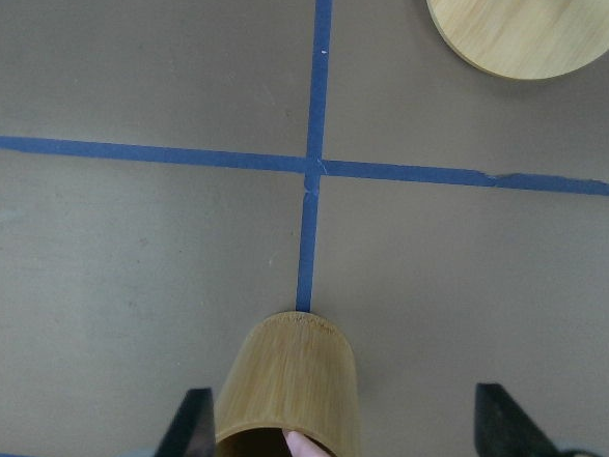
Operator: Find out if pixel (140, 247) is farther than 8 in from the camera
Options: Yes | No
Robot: Yes
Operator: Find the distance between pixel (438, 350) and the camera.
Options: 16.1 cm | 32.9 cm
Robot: 32.9 cm
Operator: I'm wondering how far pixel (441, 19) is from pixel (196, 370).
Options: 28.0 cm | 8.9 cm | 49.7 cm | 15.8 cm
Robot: 28.0 cm
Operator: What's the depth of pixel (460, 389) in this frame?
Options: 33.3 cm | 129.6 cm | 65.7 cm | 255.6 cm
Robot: 33.3 cm
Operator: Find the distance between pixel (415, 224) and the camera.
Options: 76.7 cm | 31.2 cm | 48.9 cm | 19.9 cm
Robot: 31.2 cm
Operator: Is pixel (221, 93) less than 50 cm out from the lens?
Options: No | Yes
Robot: Yes
